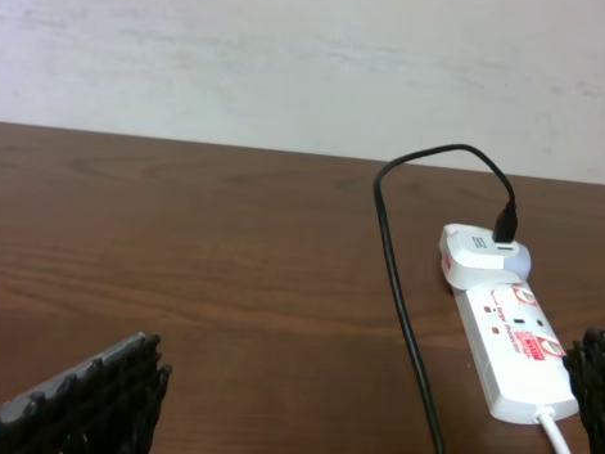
Q1. how far is the white adapter at 517,346 off the gripper centerline, left or right in cm? A rough figure will do.
A1. 12 centimetres to the right

Q2. So how far away from us is the white adapter at 517,346 in this picture in cm? A rough figure will do.
A2. approximately 30 centimetres

